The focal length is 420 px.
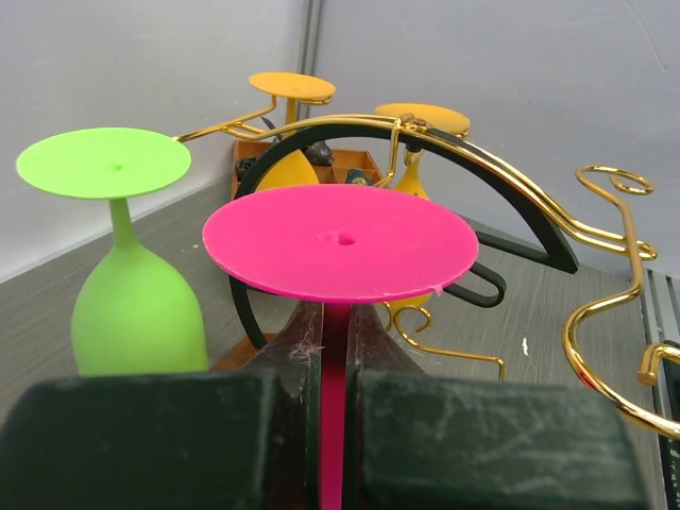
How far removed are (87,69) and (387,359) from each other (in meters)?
0.56

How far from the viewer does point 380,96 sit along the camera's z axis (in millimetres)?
821

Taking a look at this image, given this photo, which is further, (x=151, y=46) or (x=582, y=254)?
(x=582, y=254)

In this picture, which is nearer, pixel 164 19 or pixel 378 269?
pixel 378 269

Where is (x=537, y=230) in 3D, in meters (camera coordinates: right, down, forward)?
(0.105, -0.014, 0.220)

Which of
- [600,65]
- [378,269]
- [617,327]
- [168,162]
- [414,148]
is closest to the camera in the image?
[378,269]

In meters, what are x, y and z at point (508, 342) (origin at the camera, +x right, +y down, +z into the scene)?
(0.213, 0.109, 0.524)

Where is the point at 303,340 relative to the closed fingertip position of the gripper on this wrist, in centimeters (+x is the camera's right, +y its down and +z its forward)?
(-0.6, 0.3, -5.1)

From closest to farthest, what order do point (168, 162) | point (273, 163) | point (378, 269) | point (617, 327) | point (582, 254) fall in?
point (378, 269) < point (168, 162) < point (273, 163) < point (617, 327) < point (582, 254)

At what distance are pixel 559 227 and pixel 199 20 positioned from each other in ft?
1.93

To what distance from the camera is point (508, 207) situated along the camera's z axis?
31.17 inches

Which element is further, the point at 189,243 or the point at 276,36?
the point at 276,36

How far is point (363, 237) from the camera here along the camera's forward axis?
116 mm

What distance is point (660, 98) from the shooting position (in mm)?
621

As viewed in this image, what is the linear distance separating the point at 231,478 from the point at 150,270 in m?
0.24

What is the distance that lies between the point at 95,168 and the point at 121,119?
0.42m

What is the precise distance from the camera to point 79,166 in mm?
194

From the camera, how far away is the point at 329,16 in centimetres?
80.0

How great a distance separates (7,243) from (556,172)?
0.82 m

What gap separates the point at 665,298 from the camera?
67.0 centimetres

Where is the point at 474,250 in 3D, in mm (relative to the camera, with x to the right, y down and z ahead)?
(35, -2, 109)

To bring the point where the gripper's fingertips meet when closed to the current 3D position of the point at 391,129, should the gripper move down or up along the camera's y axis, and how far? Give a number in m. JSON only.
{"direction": "up", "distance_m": 0.087}

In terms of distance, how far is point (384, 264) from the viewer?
0.343ft

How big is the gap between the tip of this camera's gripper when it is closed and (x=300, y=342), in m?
0.05

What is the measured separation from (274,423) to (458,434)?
0.02 meters

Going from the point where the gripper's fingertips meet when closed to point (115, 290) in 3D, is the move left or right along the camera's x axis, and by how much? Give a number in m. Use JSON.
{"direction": "left", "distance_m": 0.124}

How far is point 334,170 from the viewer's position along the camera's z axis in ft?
2.46
